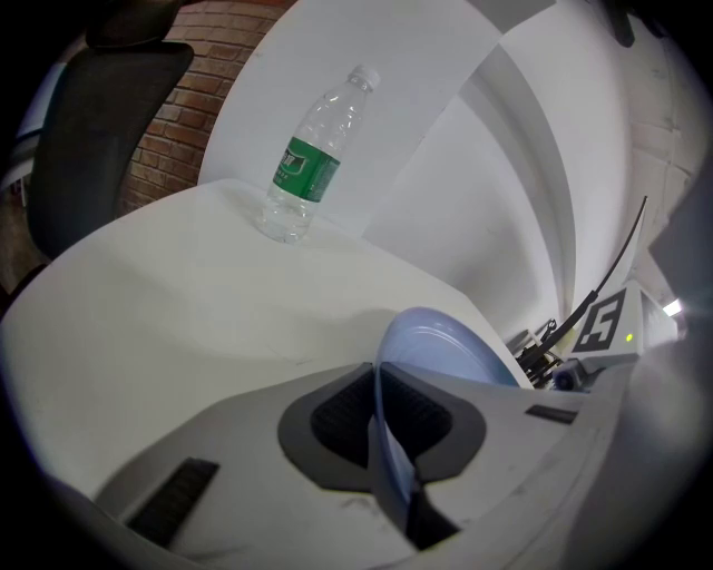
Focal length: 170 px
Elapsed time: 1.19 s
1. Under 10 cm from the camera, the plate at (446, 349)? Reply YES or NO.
NO
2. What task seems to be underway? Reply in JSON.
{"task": "picking up or placing a blue plate on a white table"}
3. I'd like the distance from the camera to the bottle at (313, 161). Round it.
~15 cm
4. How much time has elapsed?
1.19 s have elapsed.
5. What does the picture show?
A gripper holds a light blue plate by its edge over a white table, with a clear plastic bottle with a green label standing nearby.
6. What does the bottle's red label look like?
The bottle's label is green with white markings, not red.
